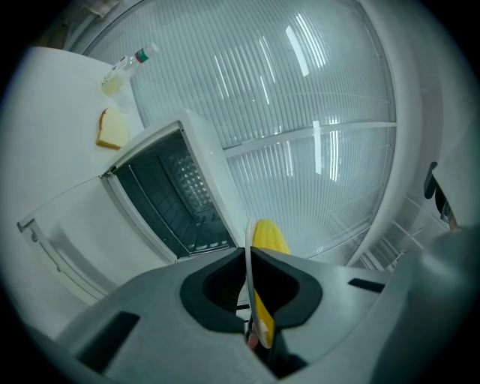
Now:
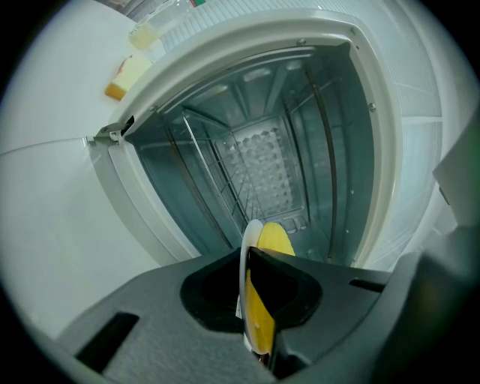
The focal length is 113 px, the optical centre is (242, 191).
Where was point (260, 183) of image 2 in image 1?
[196, 185]
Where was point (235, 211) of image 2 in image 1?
[180, 204]
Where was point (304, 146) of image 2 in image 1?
hidden
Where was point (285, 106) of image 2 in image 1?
hidden
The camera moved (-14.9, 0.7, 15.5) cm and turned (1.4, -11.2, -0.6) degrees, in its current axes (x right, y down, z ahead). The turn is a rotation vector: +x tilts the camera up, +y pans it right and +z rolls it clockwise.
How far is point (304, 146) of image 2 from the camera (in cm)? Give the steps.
Match in image 1: hidden, so can't triangulate
Estimated depth: about 20.9 cm
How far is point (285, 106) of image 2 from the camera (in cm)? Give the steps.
Match in image 1: hidden, so can't triangulate
Estimated depth: about 18.2 cm
